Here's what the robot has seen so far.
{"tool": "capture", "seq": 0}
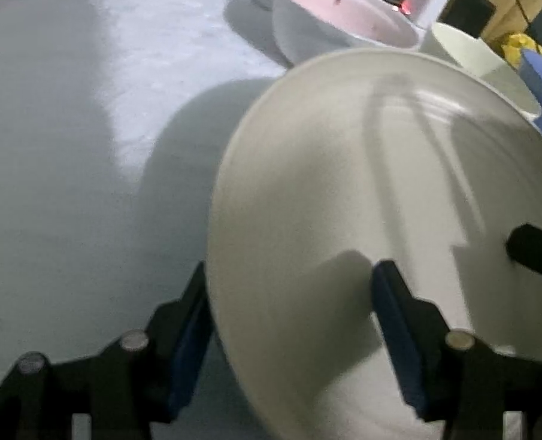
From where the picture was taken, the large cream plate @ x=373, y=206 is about 14.5 centimetres away.
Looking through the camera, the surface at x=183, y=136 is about 18.5 centimetres away.
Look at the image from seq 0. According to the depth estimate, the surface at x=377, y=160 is 15.3 centimetres from the camera.
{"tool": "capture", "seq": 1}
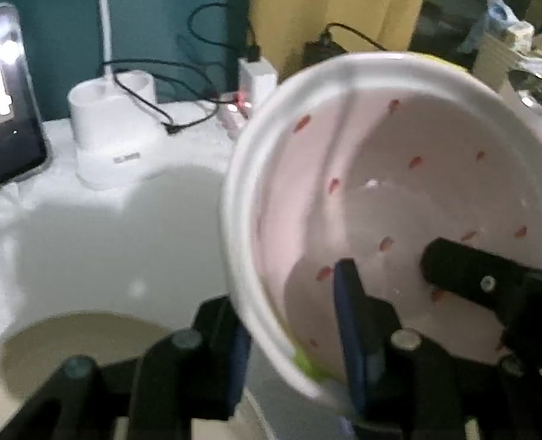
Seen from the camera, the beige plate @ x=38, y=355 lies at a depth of 19.1 centimetres.
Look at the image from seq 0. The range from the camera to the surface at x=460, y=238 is 15.2 centimetres.
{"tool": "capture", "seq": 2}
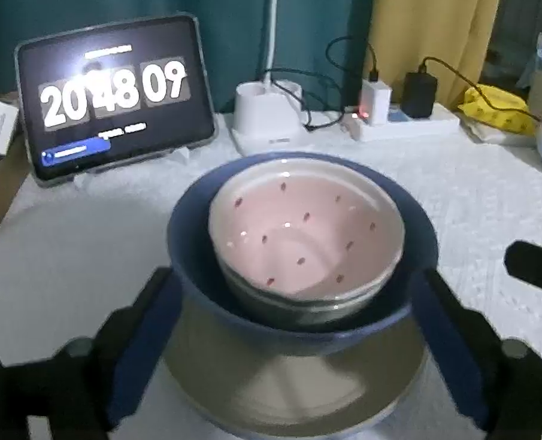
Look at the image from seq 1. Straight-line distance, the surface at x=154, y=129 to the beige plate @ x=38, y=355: 26.0 centimetres.
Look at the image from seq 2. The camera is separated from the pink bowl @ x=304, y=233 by 28.2 centimetres.
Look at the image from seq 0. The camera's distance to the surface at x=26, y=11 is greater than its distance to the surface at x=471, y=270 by 4.9 centimetres.
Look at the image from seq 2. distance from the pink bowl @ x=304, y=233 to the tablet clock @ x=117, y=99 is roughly 29.8 centimetres
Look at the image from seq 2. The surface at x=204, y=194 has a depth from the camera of 24.9 centimetres.
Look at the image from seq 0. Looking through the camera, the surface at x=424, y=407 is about 6.8 centimetres away.
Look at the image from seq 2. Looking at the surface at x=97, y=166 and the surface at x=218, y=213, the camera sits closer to the surface at x=218, y=213.
